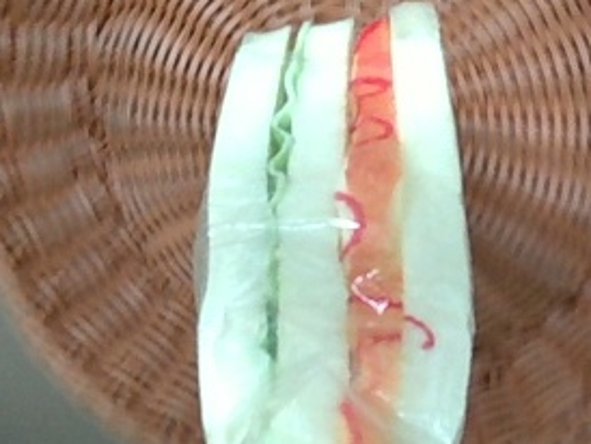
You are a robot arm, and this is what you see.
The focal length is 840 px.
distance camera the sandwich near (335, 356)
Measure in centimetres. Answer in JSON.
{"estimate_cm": 15.6}
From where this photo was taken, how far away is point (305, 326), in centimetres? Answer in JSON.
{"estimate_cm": 16.0}
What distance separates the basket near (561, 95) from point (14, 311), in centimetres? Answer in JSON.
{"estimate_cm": 22.4}
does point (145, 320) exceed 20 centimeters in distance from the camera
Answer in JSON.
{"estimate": true}
